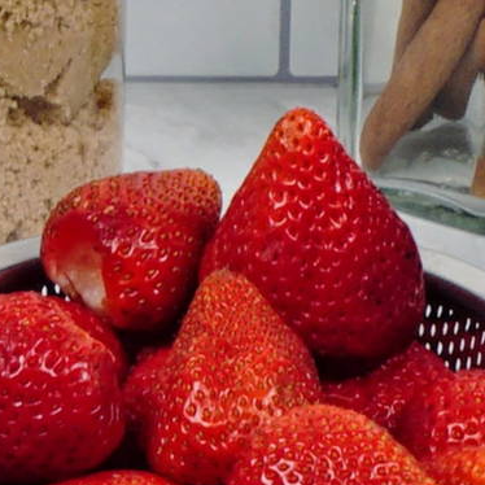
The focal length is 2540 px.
Determine the physical width of the red strawberry @ (323, 244).
a. 6.8 cm b. 4.2 cm c. 11.1 cm
Answer: b
What's the distance to the red strawberry @ (323, 244) from the camera position?
a. 80.5 cm b. 52.6 cm
Answer: b
So how far away from us is the pile of strawberry @ (213, 389) in this picture?
a. 25.4 cm b. 50.8 cm
Answer: b
distance from the pile of strawberry @ (213, 389) to the red strawberry @ (323, 244)?
a. 4.2 cm b. 7.3 cm
Answer: a
